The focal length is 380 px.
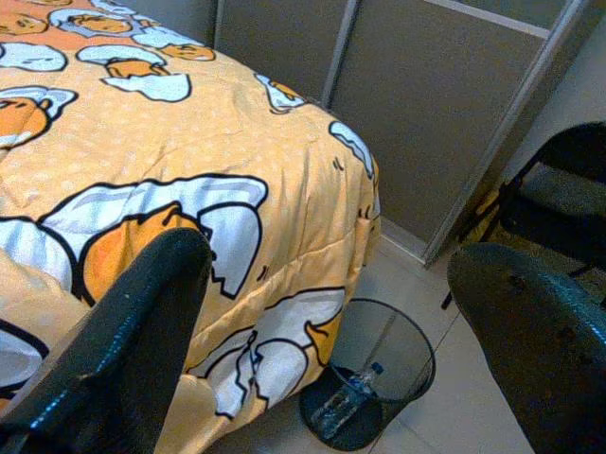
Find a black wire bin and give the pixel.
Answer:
(374, 398)

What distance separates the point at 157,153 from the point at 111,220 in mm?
117

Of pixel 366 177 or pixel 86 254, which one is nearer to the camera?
pixel 86 254

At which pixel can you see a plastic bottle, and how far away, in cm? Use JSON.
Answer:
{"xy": [346, 402], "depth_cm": 83.2}

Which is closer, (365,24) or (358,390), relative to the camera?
(358,390)

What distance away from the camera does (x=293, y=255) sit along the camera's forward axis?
55.4 cm

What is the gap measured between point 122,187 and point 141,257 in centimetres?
35.2

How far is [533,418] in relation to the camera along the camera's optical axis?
75 millimetres

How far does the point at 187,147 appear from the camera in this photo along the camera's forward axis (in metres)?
0.481

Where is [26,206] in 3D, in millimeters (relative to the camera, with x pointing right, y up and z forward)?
(-247, 16, 345)

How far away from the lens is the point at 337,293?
0.627m

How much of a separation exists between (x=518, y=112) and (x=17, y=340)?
1219 mm

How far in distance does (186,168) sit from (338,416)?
649 millimetres

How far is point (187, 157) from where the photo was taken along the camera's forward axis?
465 millimetres

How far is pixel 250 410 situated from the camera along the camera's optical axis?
55.4 centimetres

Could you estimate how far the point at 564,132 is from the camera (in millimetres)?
939

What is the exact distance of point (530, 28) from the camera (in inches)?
39.39

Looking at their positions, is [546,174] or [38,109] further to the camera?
[546,174]

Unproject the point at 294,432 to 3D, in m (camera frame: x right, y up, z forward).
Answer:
(-0.016, -0.454, 0.835)
